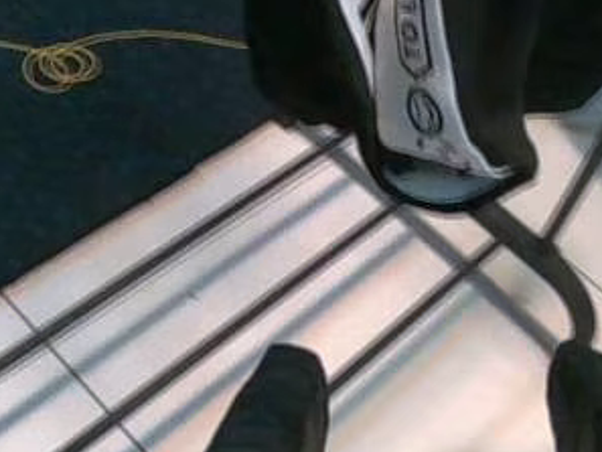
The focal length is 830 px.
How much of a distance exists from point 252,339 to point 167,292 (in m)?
0.105

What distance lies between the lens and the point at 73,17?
3.537 ft

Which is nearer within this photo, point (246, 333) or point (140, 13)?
point (246, 333)

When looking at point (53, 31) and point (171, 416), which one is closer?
point (171, 416)

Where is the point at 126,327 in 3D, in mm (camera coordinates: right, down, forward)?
(-179, 106, 863)

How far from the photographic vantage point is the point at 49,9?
3.540 ft

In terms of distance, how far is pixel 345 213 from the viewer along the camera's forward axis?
3.195 ft

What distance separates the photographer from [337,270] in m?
0.929

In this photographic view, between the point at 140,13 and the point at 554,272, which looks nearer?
the point at 554,272

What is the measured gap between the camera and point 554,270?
81.9cm

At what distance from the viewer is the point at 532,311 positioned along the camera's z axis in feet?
3.029

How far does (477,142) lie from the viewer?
0.864ft

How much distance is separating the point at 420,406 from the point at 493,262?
0.212 metres

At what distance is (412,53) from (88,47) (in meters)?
0.866

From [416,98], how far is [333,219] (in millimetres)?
704

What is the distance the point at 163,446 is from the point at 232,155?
14.31 inches

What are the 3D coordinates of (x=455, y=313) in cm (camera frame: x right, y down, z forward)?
(17.5, 9.9, 91.1)

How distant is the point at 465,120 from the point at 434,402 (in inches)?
25.06

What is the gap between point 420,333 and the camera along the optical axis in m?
0.892

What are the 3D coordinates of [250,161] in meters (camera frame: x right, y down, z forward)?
(-0.058, -0.076, 0.998)

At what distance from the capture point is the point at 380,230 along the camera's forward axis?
3.175ft
